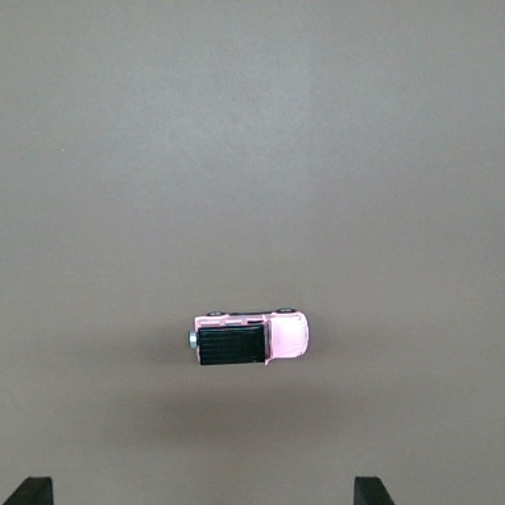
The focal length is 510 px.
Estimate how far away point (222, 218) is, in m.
0.568
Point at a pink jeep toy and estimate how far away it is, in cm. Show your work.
Location: (226, 338)
Endpoints: (189, 339), (307, 334)
Apparent size = √((307 - 189)² + (339 - 334)²) = 118 px
Real size ≈ 12.9 cm
Depth = focal length · real size / apparent size = 510 · 12.9 / 118 = 55.8 cm
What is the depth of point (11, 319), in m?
0.590
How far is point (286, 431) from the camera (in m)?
0.612
